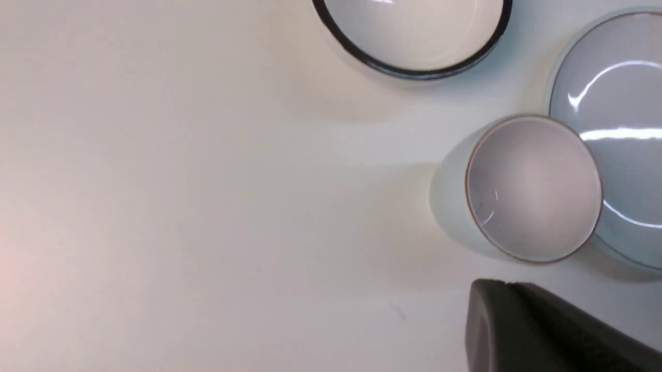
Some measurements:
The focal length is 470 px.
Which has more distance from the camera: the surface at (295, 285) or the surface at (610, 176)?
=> the surface at (610, 176)
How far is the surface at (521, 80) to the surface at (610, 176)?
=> 86 mm
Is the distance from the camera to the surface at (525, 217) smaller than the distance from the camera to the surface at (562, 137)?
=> no
